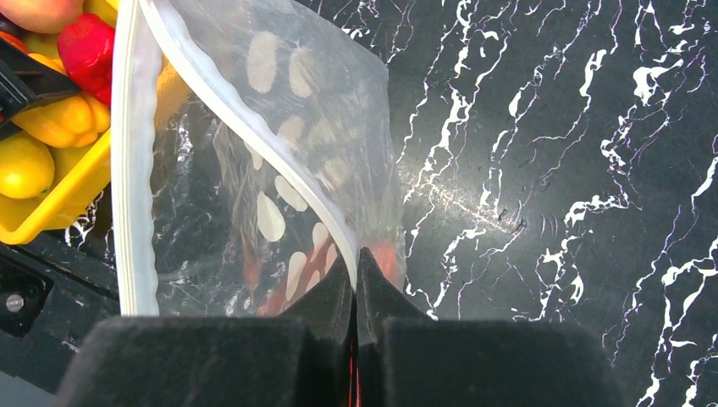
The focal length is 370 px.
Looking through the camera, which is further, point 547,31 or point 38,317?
point 38,317

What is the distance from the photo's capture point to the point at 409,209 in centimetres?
37.8

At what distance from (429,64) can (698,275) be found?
337 millimetres

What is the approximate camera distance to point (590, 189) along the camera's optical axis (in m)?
0.365

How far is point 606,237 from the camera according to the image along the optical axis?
1.184ft

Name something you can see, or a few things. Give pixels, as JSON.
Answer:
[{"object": "zipper", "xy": [254, 136]}, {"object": "zip-top bag", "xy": [254, 195]}]

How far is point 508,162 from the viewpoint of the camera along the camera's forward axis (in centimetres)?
37.2

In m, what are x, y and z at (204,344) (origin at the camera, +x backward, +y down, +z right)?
(-0.033, 0.013, -0.014)

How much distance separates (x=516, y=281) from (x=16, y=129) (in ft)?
1.695

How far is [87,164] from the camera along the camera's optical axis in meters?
0.342

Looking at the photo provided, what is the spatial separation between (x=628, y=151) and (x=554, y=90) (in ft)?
0.312

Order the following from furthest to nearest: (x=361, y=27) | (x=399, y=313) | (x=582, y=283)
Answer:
(x=361, y=27), (x=582, y=283), (x=399, y=313)

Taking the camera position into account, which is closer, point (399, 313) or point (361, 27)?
point (399, 313)

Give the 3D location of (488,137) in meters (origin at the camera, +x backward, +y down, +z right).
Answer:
(-0.375, -0.071, 0.132)

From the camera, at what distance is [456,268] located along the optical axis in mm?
371

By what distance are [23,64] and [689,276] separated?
0.639 meters

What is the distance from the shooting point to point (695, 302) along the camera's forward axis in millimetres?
351

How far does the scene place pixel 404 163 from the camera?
381mm
